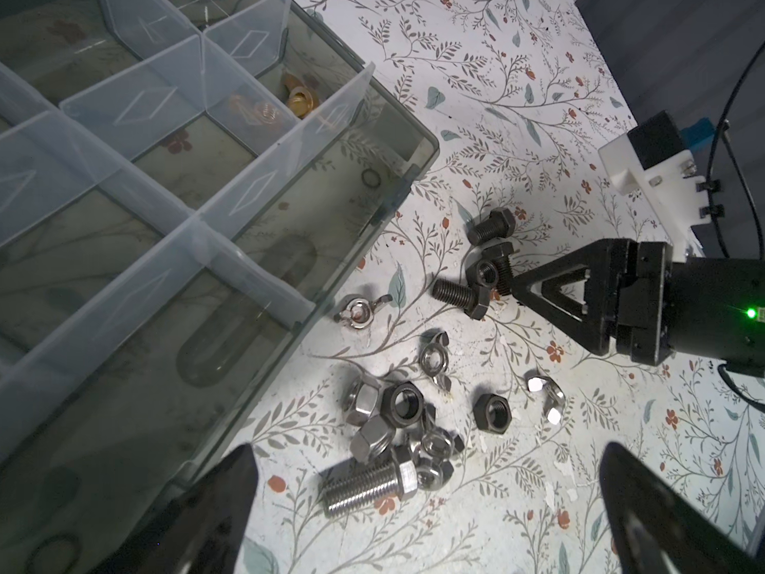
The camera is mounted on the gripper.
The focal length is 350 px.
[INFO] L/R of the silver nuts @ (360, 408) w.r.t. gripper: left
[INFO] depth to the silver nuts @ (360, 408) (meters): 0.19
